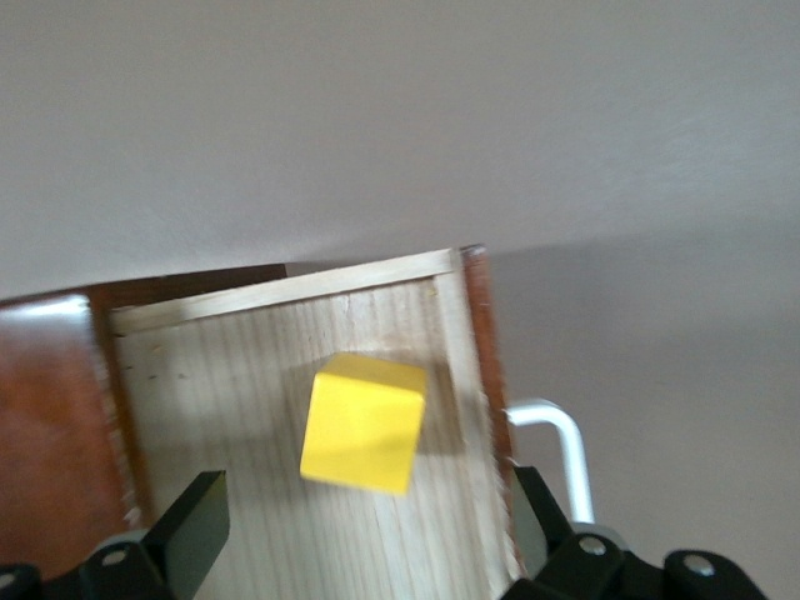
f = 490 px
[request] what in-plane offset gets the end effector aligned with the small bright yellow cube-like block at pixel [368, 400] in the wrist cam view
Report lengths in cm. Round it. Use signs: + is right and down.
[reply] (+0, -2)
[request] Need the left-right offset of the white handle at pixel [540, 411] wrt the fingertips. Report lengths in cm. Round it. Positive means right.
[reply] +7
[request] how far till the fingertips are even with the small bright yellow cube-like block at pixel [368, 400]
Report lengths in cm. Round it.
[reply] 3
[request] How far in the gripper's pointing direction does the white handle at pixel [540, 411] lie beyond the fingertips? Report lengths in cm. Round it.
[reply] 6
